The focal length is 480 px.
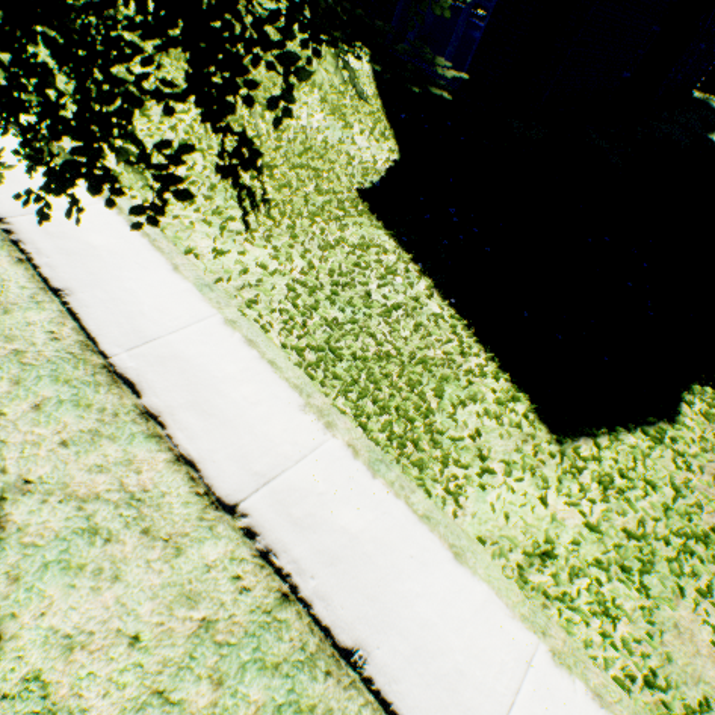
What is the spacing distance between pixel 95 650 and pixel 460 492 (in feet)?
9.74

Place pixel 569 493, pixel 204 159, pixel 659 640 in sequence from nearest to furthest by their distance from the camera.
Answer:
pixel 659 640 < pixel 569 493 < pixel 204 159

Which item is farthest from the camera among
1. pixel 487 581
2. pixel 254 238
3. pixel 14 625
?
pixel 254 238

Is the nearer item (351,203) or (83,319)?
(83,319)

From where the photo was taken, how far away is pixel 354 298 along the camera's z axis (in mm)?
5955

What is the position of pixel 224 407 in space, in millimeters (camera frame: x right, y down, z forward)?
(-1176, 420, 4314)

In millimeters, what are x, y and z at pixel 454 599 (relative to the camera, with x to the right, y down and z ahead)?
(729, 1806, 3851)

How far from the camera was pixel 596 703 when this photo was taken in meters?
3.69

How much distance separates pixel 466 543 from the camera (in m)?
4.19

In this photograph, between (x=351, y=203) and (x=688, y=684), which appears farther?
(x=351, y=203)

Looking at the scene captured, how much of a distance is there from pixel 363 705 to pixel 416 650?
0.50 metres

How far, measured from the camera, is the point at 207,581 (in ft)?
11.1

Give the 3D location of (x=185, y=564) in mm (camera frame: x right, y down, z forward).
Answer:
(-1165, 1376, 3395)

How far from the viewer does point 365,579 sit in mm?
3729

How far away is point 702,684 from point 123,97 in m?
5.61

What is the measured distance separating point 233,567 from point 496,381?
3586mm

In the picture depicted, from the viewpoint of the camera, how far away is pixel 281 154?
25.6ft

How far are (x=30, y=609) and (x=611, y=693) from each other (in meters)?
3.95

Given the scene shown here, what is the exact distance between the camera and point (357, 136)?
29.2 ft

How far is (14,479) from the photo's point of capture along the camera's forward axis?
339cm

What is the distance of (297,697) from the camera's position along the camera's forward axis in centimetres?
313

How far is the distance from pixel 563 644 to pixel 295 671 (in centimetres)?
206

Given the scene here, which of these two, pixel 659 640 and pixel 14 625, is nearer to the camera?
pixel 14 625
